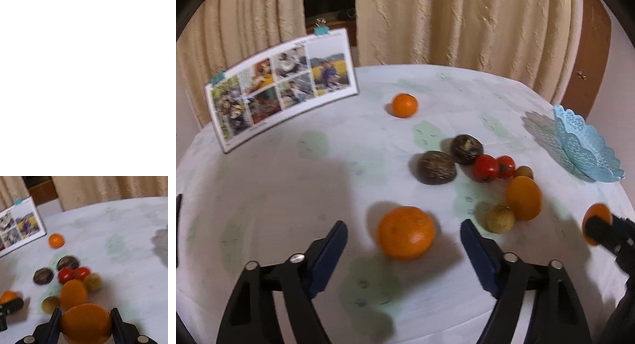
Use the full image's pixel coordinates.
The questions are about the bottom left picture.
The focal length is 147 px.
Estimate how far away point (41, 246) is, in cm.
39.2
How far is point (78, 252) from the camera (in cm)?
31.1
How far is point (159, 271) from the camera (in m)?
0.20
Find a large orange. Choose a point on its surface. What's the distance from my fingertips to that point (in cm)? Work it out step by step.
Where the fingertips would meet: at (86, 316), depth ≈ 12.9 cm
Large orange: at (86, 326), depth ≈ 10.2 cm
Ahead = object depth - fingertip depth = 10.2 - 12.9 = -2.7 cm
Right of the fingertips ≈ 0.0 cm
Down from the fingertips ≈ 0.0 cm
Distance = √(ahead² + right² + down²) = √((-2.7)² + 0.0² + 0.0²) = 2.7 cm
